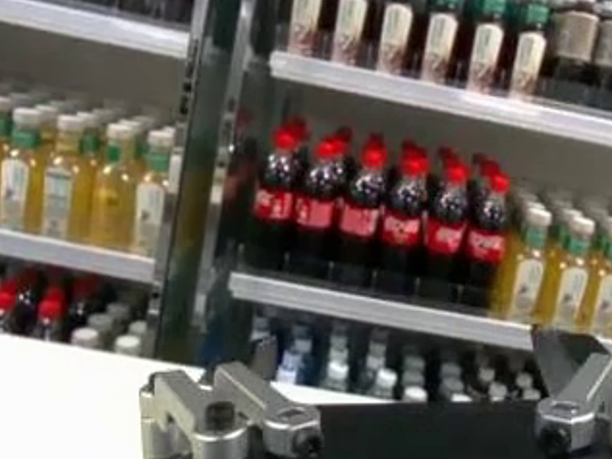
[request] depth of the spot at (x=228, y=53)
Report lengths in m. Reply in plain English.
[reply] It's about 0.92m away.
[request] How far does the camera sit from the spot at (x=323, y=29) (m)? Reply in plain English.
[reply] The depth is 1.04m.
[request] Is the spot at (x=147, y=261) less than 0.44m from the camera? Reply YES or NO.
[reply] NO.
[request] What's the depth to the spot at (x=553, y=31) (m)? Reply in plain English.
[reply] It's 1.00m away.
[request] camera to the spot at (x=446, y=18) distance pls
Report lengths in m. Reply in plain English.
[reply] About 0.99m.
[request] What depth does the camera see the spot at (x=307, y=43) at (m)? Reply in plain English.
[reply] Close to 1.03m.
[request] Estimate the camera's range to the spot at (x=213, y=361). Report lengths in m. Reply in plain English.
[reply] About 1.05m from the camera.
